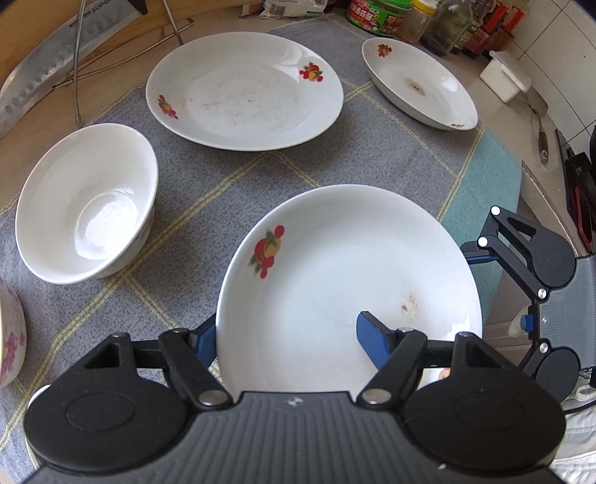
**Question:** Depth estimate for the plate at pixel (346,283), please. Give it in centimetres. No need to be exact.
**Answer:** 17 cm

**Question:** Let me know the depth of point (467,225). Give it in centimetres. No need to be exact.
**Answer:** 26 cm

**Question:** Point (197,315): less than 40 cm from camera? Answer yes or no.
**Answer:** yes

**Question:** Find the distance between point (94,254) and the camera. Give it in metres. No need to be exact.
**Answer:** 0.16 m

